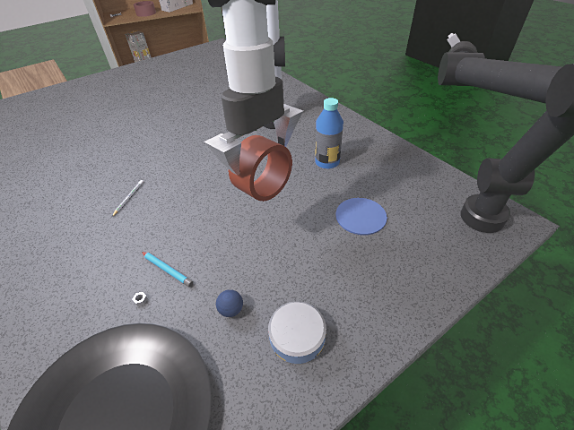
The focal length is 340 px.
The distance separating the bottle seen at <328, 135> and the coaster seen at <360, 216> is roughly 0.191 metres.
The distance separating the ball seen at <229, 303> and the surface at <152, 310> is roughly 0.141 metres.
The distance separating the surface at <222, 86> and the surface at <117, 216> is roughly 0.604 metres.
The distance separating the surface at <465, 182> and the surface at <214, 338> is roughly 0.611 metres.
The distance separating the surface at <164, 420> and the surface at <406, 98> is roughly 2.291 metres.
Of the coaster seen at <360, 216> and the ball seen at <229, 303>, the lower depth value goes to the ball.
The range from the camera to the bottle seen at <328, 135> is 0.738 metres.
